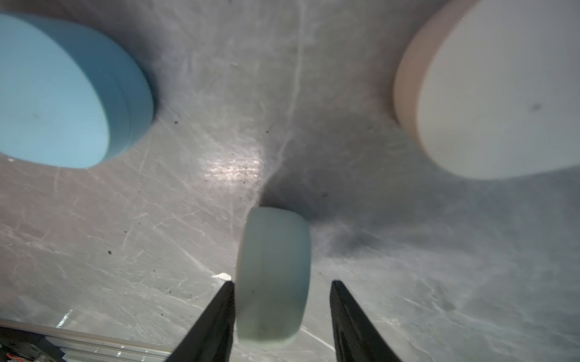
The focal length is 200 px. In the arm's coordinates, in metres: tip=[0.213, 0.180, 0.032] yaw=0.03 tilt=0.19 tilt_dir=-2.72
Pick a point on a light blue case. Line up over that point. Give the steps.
Light blue case: at (77, 101)
Where the gripper would land: (287, 254)
Gap right in the picture ≈ -0.055 m
Gap up in the picture ≈ 0.080 m
Picture right, in the arm's axes = (cos(yaw), sin(yaw)) = (cos(0.03), sin(0.03)) = (1.000, 0.030)
Picture up, in the arm's axes = (-sin(yaw), cos(yaw)) = (-0.030, 1.000)
Move = gap right × picture right + gap up × picture up = -0.055 × (1.000, 0.030) + 0.080 × (-0.030, 1.000) = (-0.057, 0.078) m
New position = tip + move = (0.213, 0.180) + (-0.057, 0.078) = (0.156, 0.258) m
Distance to move = √((-0.057)² + 0.078²) = 0.097 m
Lined up already (within 0.02 m)? 0.097 ≥ 0.02, so no
